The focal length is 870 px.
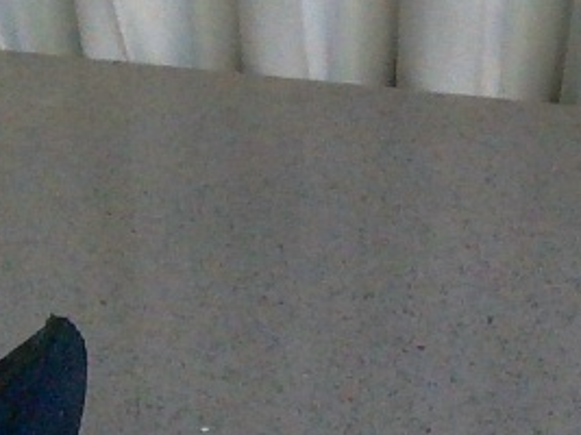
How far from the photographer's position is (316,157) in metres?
0.622

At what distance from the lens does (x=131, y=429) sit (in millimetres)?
414

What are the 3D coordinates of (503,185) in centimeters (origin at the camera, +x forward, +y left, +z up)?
(58.7, -14.6, 2.2)

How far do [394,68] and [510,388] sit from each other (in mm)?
367

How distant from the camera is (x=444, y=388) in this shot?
429 mm

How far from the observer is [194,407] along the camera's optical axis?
423 millimetres

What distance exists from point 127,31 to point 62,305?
31.0 centimetres

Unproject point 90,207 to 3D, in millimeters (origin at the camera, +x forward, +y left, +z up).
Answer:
(572, 128, 7)

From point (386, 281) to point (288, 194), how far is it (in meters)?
0.112

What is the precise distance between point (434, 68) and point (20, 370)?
25.06 inches

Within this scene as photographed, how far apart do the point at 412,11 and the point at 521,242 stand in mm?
234

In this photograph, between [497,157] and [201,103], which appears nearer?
[497,157]

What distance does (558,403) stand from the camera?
41.8 centimetres

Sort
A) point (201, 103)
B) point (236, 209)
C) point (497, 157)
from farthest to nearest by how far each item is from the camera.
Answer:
point (201, 103), point (497, 157), point (236, 209)

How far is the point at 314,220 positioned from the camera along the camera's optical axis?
1.821ft

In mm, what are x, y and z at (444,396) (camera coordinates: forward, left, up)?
(425, -76, -87)

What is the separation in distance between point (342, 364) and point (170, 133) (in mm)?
277

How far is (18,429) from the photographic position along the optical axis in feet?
0.281

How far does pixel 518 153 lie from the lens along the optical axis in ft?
2.049

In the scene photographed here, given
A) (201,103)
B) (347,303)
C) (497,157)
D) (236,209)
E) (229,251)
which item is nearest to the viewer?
(347,303)

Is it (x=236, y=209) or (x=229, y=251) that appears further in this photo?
(x=236, y=209)

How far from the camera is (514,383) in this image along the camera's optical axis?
430mm
